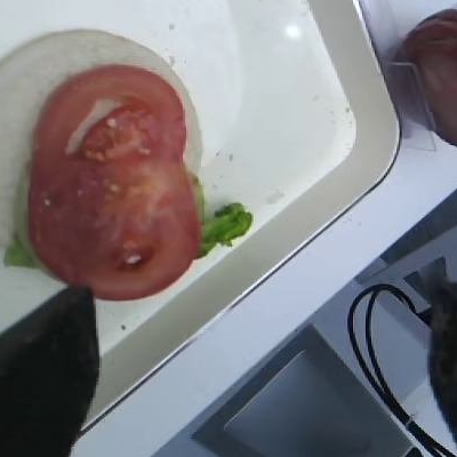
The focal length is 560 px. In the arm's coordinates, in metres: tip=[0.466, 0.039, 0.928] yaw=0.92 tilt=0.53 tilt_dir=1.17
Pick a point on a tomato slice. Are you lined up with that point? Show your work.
Tomato slice: at (111, 181)
Spot straight below the gripper: (116, 205)
Gap right in the picture ≈ -0.001 m
Gap up in the picture ≈ 0.009 m
Picture right, in the arm's axes = (cos(yaw), sin(yaw)) = (cos(0.92), sin(0.92)) = (0.606, 0.796)
Picture up, in the arm's axes = (-sin(yaw), cos(yaw)) = (-0.796, 0.606)
Move = gap right × picture right + gap up × picture up = -0.001 × (0.606, 0.796) + 0.009 × (-0.796, 0.606) = (-0.008, 0.005) m
Target = tip + move = (0.466, 0.039) + (-0.008, 0.005) = (0.458, 0.044) m
Distance to move = √((-0.008)² + 0.005²) = 0.009 m
Lined up (within 0.02 m)? 0.009 < 0.02, so yes
